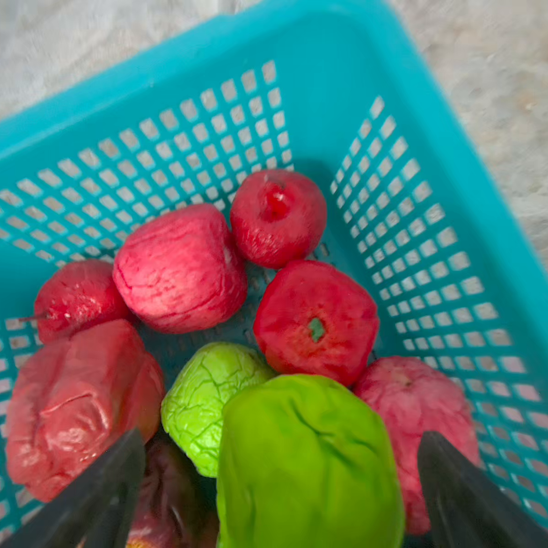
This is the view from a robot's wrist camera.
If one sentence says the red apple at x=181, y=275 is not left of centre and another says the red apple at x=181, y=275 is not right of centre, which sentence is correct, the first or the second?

The second.

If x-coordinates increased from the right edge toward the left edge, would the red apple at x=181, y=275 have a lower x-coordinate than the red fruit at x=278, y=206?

No.

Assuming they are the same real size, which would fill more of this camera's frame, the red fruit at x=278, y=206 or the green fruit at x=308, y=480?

The green fruit.

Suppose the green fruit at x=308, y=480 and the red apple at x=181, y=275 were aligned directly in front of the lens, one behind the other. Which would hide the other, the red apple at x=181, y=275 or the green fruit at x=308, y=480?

The green fruit.

